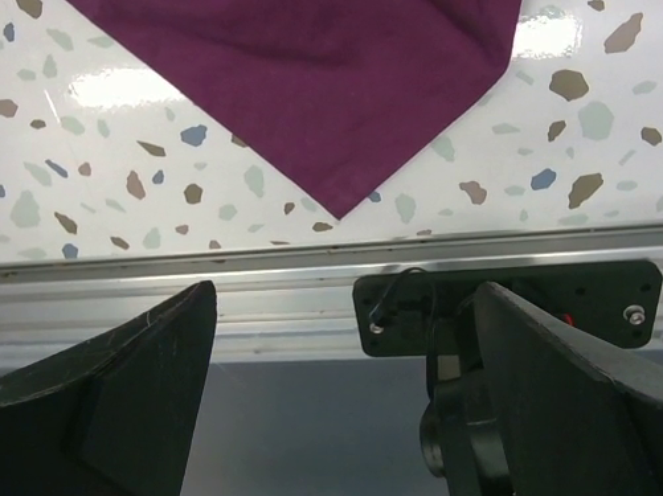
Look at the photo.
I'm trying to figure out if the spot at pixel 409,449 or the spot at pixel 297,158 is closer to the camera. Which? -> the spot at pixel 297,158
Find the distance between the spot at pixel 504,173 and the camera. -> around 12.1 inches
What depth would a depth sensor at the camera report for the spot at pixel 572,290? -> around 13.4 inches
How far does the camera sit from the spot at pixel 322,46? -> around 10.9 inches
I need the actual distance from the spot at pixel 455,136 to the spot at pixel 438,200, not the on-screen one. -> around 1.7 inches
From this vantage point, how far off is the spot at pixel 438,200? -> around 12.7 inches
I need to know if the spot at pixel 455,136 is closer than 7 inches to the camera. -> no
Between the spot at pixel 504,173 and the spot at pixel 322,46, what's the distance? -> around 5.1 inches
